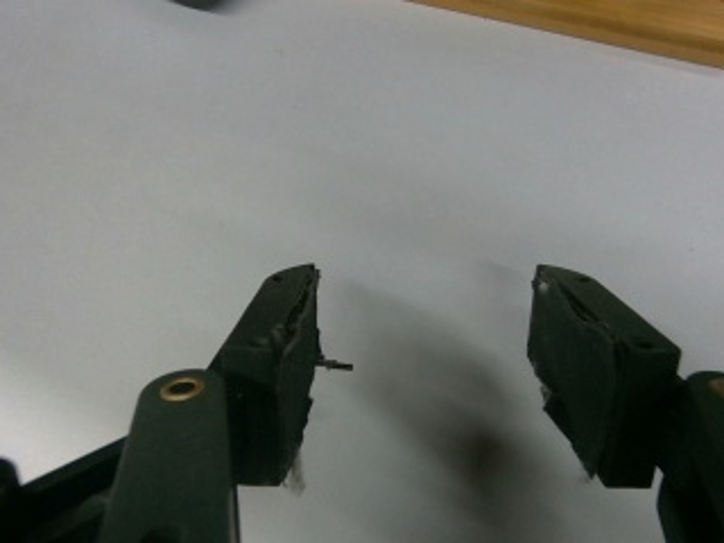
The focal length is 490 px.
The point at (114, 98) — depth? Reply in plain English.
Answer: It's roughly 0.19 m from the lens.
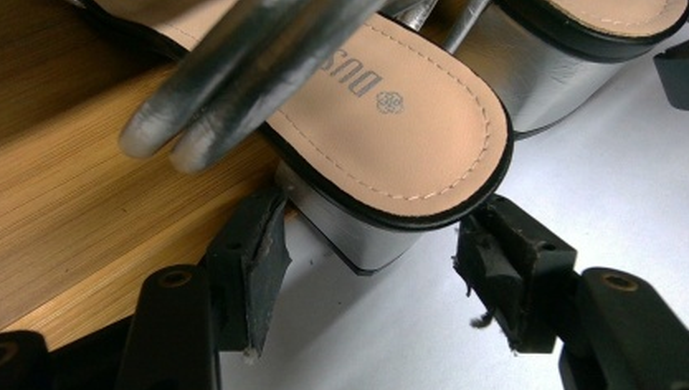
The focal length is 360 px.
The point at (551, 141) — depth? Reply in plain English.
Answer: It's roughly 0.17 m from the lens.
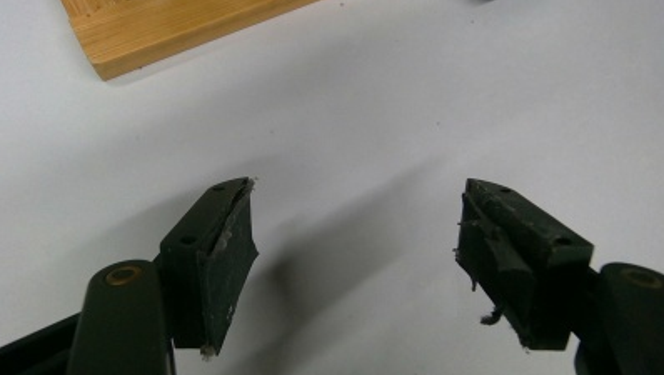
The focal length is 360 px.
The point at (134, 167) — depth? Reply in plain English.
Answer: It's roughly 0.12 m from the lens.
